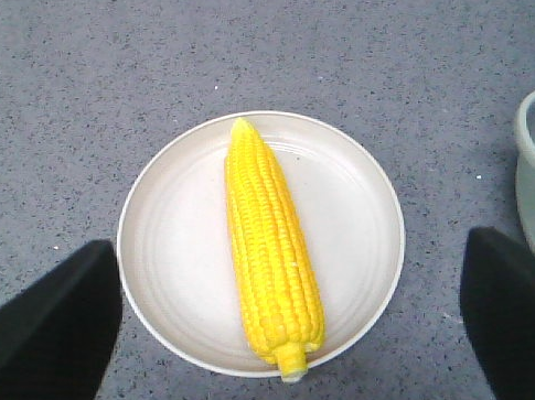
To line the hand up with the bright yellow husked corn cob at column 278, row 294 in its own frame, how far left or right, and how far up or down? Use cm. Left: 0.4cm, down: 13.6cm.
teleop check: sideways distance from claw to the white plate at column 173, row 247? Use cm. Left: 7.9cm.
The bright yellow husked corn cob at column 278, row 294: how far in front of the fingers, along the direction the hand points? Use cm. 16.7cm.
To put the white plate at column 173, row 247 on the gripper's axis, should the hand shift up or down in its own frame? Down.
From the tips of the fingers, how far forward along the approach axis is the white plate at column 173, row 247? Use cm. 23.5cm.
